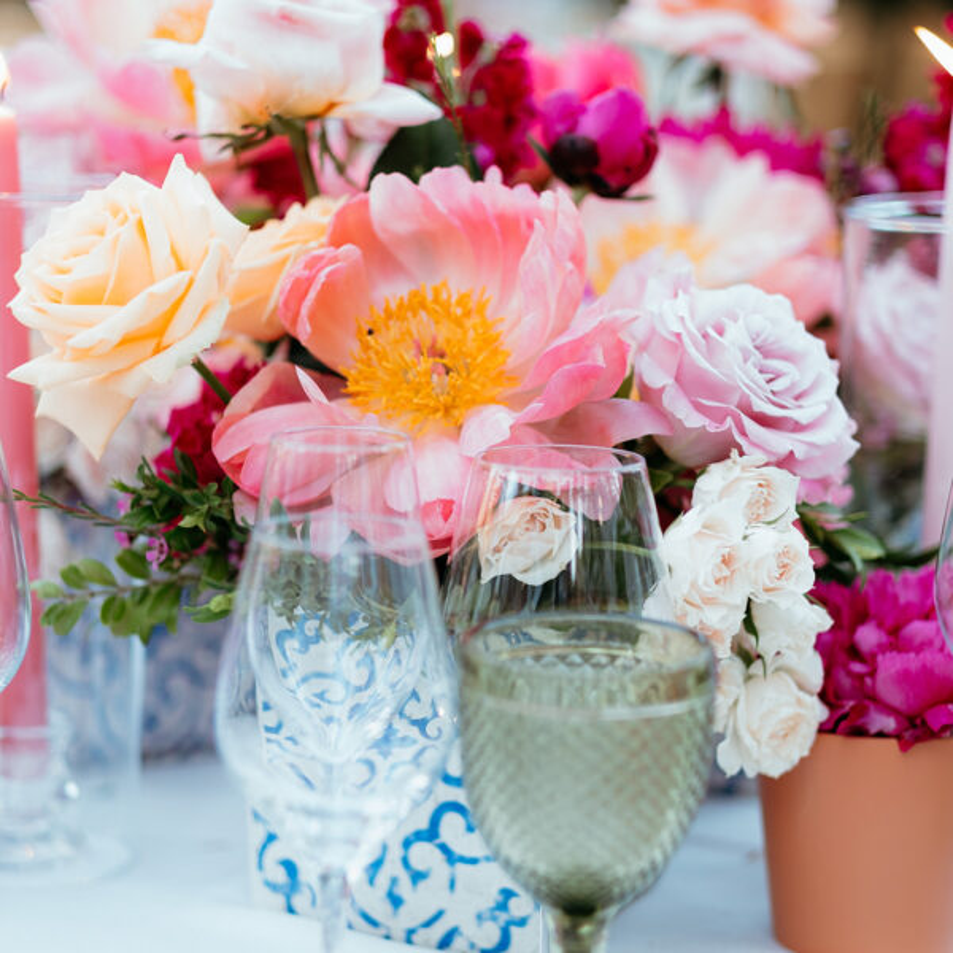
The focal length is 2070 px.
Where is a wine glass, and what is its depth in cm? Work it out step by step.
Position in the image: (555, 536)
Edge pixels: (451, 548), (658, 523)
Size in pixels = √((658 - 451)² + (548 - 523)²) = 209 px
True size ≈ 7.4 cm
Depth = focal length · true size / size in pixels = 2070 · 7.4 / 209 = 73.3 cm
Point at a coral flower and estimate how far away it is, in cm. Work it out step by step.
Position in the image: (447, 334)
Edge pixels: (234, 401), (618, 315)
Size in pixels = √((618 - 234)² + (401 - 315)²) = 394 px
True size ≈ 15.7 cm
Depth = focal length · true size / size in pixels = 2070 · 15.7 / 394 = 82.5 cm
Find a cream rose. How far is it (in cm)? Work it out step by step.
Position in the image: (124, 296)
Edge pixels: (51, 416), (197, 175)
Size in pixels = √((197 - 51)² + (416 - 175)²) = 282 px
True size ≈ 10.9 cm
Depth = focal length · true size / size in pixels = 2070 · 10.9 / 282 = 80.0 cm
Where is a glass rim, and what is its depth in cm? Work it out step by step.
Position in the image: (598, 618)
Edge pixels: (470, 628), (712, 650)
Size in pixels = √((712 - 470)² + (650 - 628)²) = 243 px
True size ≈ 8.1 cm
Depth = focal length · true size / size in pixels = 2070 · 8.1 / 243 = 69.0 cm
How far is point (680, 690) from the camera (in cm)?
64.1
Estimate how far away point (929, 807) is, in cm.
80.5
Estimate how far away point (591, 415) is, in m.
0.824
